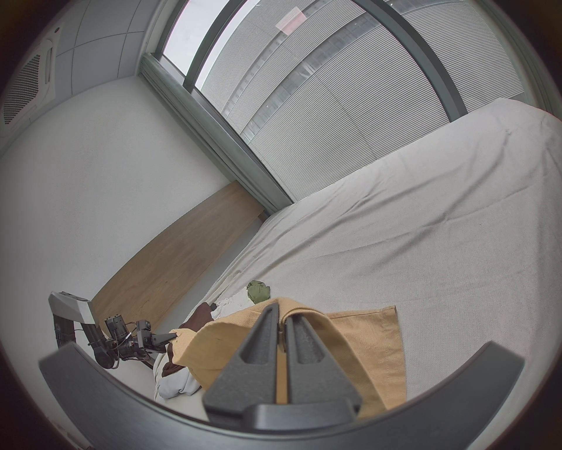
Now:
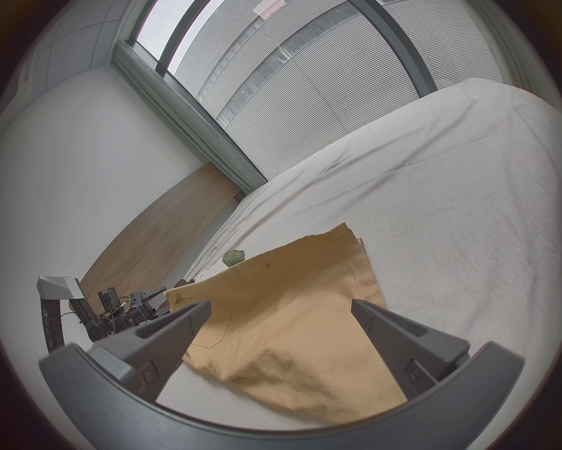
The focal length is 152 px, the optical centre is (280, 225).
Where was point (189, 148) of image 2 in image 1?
[216, 165]
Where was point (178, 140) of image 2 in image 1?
[205, 157]
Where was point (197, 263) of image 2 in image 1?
[219, 284]
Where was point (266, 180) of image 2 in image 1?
[291, 201]
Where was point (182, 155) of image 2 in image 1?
[209, 171]
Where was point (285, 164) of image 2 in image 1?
[312, 186]
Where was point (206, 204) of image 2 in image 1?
[231, 223]
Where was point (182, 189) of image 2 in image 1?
[208, 206]
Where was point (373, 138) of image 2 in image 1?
[407, 172]
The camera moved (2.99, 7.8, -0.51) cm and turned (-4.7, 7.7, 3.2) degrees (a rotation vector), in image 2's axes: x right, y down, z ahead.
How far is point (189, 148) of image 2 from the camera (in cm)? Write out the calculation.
Match in image 1: (216, 165)
Lens distortion: too large to triangulate
Estimated depth ≈ 117.9 cm
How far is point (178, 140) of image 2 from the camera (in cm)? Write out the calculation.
Match in image 1: (205, 157)
Lens distortion: too large to triangulate
Estimated depth ≈ 113.7 cm
